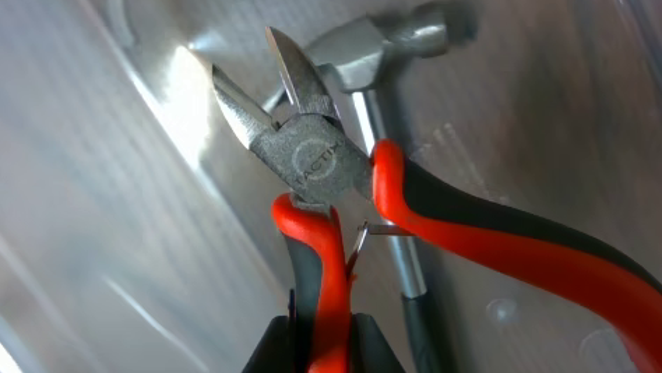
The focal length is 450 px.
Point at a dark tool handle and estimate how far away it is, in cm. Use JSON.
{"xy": [435, 361], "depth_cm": 18.8}
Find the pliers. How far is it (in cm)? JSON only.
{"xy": [518, 243], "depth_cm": 8.3}
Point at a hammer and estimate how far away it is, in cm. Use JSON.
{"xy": [359, 49], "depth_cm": 15.5}
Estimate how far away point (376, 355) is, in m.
0.076
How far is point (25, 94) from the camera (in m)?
0.197
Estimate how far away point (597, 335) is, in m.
0.177
